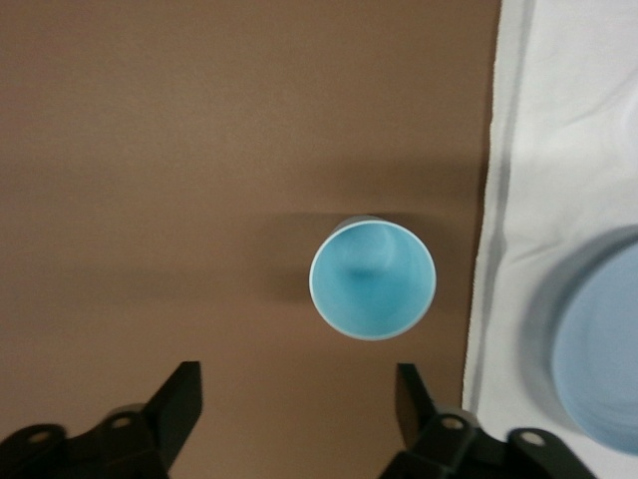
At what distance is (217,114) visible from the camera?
29.0cm

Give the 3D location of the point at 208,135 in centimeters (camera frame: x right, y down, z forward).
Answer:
(-8.6, -8.3, 29.4)

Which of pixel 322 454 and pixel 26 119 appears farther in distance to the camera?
pixel 322 454

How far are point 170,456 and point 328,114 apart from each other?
0.788 ft

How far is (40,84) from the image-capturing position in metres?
0.287

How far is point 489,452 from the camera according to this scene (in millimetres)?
102

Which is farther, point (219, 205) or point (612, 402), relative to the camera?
point (612, 402)

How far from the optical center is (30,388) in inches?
13.50

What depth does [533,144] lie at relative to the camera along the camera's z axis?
29.2 centimetres

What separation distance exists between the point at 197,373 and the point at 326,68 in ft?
0.750

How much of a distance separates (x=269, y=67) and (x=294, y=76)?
0.019m

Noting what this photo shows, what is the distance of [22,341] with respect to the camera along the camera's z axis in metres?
0.333

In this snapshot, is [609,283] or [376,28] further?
[609,283]

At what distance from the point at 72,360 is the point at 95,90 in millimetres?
229

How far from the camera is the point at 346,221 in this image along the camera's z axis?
0.984 feet

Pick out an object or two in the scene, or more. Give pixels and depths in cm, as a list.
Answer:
- blue plate (603, 359): 32.6 cm
- cup (372, 279): 31.7 cm

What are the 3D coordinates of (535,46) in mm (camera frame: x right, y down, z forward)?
(155, -143, 277)

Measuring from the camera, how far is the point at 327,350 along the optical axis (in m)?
0.333
